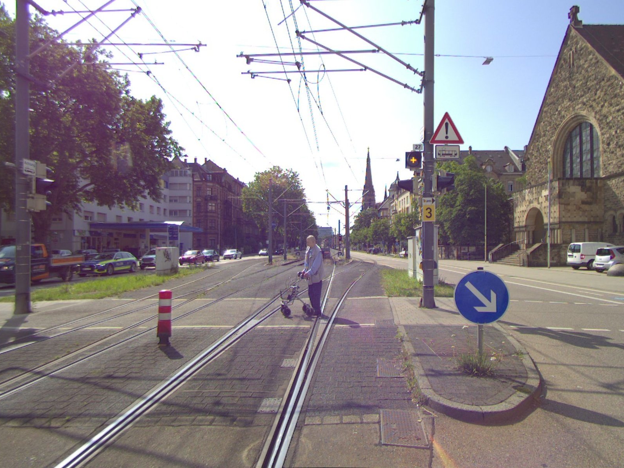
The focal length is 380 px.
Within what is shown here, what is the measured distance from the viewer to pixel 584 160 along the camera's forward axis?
32929 millimetres

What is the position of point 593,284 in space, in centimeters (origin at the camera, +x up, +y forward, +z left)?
(-195, 1485, -1124)

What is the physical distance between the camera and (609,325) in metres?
6.85

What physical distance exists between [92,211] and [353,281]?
179 ft

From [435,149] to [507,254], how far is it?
29.6m

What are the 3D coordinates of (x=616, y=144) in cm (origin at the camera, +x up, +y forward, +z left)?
(652, 2805, -2297)

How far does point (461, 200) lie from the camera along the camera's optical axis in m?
45.0

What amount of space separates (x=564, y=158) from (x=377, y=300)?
117 feet

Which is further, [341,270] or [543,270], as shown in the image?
[543,270]

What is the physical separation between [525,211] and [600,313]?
3043cm

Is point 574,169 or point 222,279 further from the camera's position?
point 574,169

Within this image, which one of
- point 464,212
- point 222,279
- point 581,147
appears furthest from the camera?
point 464,212

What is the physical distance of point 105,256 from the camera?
81.3 feet

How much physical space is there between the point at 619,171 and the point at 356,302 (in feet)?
96.6

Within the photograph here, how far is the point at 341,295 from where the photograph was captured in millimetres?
11125

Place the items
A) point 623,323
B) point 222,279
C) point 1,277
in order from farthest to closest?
point 1,277, point 222,279, point 623,323

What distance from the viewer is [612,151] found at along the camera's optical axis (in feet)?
93.7

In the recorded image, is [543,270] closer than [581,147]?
Yes

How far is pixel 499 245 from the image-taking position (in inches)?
1436

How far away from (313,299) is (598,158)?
32.5 metres

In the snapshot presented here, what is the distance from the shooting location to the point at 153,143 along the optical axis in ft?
119

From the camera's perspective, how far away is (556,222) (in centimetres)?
3011

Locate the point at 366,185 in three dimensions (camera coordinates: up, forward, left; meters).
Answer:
(4.77, 38.87, -5.55)
